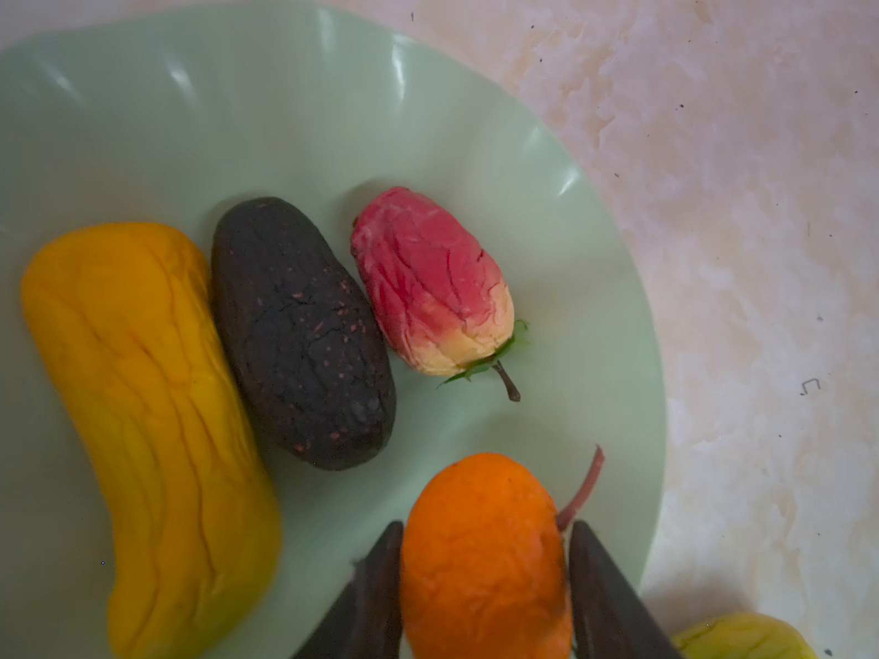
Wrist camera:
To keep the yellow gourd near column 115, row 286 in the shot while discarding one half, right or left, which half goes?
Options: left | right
right
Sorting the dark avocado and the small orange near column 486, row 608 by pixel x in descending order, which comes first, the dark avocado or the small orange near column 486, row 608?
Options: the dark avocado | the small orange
the small orange
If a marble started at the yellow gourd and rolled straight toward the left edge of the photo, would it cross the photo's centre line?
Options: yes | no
no
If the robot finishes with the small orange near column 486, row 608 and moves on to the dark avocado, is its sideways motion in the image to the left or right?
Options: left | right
left
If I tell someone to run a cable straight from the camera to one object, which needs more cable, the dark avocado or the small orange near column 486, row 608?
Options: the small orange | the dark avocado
the dark avocado
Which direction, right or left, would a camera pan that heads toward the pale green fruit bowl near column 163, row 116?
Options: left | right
left
